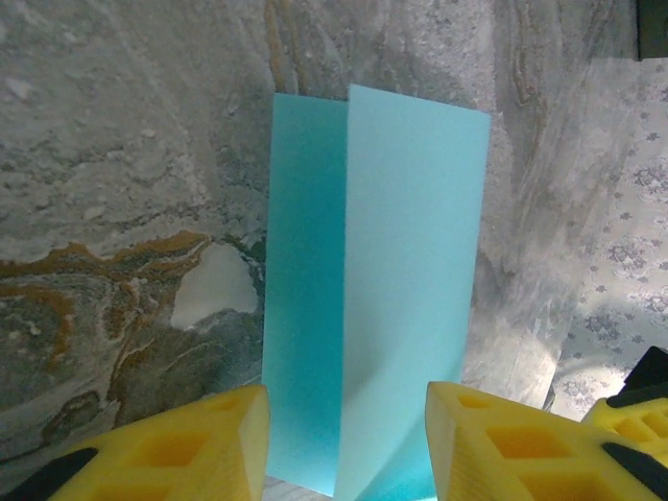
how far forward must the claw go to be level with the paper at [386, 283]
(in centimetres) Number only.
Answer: 1.9
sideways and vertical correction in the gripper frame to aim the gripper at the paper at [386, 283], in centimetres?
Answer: right 1.0, up 2.1
